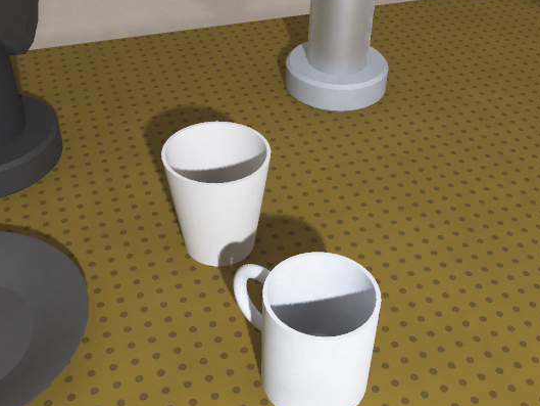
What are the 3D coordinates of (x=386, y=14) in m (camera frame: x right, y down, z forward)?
(0.164, -0.265, 0.975)

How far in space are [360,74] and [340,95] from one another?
39 mm

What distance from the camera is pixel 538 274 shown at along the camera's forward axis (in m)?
0.591

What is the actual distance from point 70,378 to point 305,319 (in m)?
0.174

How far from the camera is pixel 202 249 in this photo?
579mm

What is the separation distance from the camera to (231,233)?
1.852ft

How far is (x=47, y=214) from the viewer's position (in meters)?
0.640

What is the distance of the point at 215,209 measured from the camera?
0.539 metres

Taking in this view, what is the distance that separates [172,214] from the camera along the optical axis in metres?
0.643

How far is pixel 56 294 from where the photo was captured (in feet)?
1.804

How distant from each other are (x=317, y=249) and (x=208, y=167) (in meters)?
0.119

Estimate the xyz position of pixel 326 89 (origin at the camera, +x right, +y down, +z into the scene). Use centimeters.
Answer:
(6.2, -12.4, 76.0)

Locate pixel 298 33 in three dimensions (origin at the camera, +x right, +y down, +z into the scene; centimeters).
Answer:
(3.8, -22.6, 92.6)

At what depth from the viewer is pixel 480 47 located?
906 mm

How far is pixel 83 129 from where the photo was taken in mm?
744

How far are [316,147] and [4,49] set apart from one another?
0.313 metres

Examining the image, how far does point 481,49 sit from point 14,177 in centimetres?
59.8
